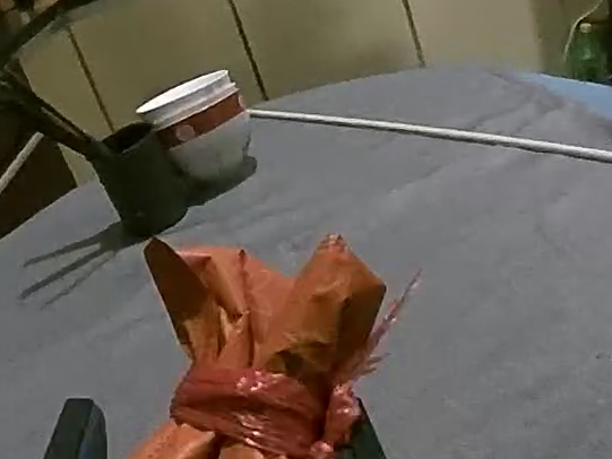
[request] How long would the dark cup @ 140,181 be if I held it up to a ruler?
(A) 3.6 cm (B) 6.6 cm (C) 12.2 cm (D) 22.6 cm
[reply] C
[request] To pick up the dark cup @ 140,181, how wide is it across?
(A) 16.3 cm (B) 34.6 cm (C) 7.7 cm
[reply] C
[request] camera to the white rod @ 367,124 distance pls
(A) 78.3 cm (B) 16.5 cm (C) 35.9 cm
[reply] A
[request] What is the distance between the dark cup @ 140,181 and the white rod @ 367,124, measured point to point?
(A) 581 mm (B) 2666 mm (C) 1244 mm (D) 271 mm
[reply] D
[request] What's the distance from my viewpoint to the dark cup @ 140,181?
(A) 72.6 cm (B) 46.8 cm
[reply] A
